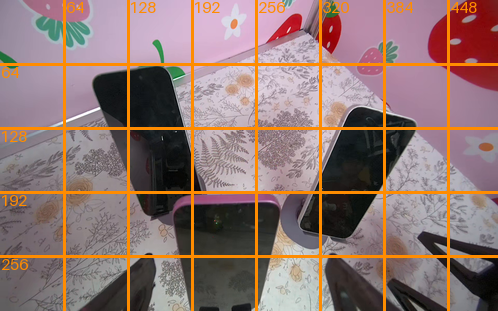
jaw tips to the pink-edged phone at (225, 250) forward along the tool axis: 2.6cm
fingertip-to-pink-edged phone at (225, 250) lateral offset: 1.1cm to the left
